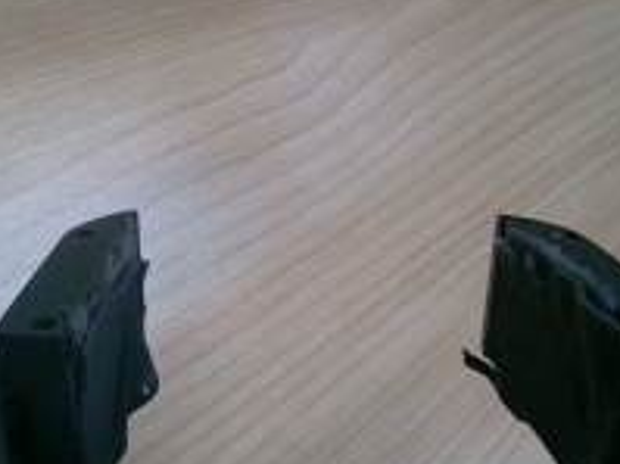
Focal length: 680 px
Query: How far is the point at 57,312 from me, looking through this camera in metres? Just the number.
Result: 0.073
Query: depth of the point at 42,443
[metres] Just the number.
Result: 0.072
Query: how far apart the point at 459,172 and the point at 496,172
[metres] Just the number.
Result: 0.015
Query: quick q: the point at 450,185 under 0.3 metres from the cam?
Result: Yes
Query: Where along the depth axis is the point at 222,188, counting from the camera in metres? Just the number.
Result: 0.170
